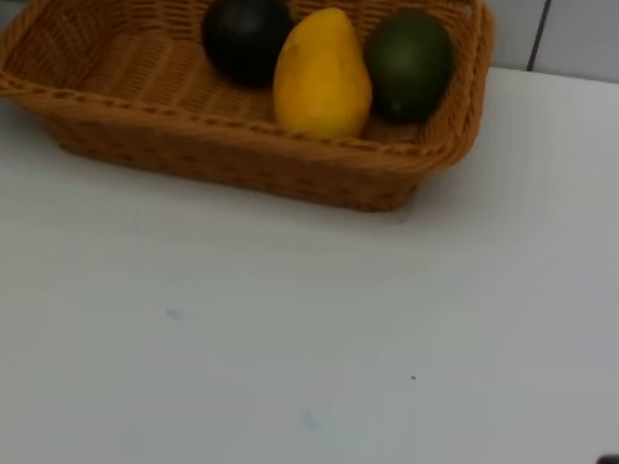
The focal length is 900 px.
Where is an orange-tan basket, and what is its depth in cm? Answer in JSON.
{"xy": [98, 55], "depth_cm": 66.0}
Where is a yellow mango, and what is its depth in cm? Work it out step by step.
Location: (320, 81)
Edge pixels: (276, 73), (368, 73)
Size in pixels = 368 − 276 = 92 px
Actual size ≈ 5.9 cm
Depth = focal length × actual size ÷ size in pixels = 900 × 5.9 ÷ 92 = 57.7 cm
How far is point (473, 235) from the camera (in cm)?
56.2
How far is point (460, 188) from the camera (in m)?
0.593
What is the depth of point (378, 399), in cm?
47.6
